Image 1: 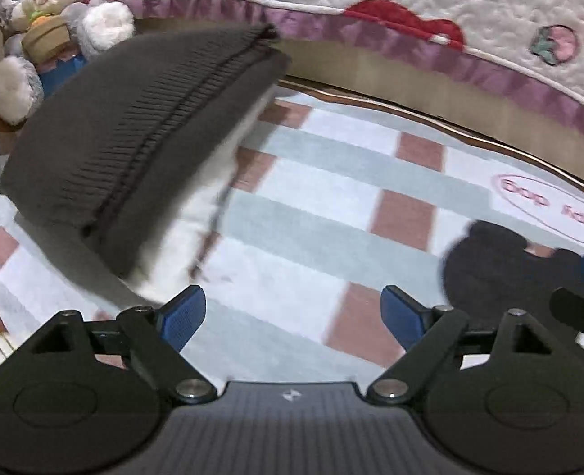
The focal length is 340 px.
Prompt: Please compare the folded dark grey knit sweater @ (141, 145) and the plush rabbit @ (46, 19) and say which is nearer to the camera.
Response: folded dark grey knit sweater

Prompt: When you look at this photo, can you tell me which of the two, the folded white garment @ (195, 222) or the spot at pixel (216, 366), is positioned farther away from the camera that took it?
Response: folded white garment @ (195, 222)

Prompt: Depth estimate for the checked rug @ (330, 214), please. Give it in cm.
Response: 36.1

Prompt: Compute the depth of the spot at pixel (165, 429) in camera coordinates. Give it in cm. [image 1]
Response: 4.7

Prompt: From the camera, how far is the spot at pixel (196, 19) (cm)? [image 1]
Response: 51.2

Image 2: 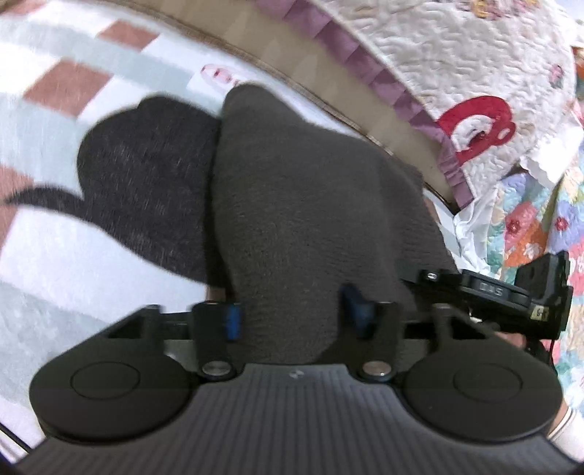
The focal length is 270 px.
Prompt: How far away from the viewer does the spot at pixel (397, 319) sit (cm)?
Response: 8.3

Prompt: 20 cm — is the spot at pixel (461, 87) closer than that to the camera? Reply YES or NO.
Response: NO.

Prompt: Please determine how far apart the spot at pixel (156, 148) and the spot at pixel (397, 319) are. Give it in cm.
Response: 17.0

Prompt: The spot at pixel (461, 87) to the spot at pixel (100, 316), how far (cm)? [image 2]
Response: 56.3

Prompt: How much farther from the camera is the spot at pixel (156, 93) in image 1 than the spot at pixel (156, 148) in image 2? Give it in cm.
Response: 13.8

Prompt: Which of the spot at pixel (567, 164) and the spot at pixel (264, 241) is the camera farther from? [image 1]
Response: spot at pixel (567, 164)

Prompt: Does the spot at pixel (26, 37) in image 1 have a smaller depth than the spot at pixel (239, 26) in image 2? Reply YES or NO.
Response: NO.

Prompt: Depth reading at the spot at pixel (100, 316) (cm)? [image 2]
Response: 9.8

